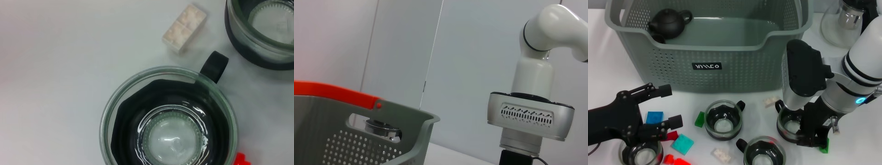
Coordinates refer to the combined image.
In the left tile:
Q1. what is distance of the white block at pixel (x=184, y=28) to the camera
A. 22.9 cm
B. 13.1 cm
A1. A.

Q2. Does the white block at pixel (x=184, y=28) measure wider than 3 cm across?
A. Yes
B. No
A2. B.

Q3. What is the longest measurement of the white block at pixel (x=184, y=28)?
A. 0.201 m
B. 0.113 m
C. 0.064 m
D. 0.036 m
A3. D.

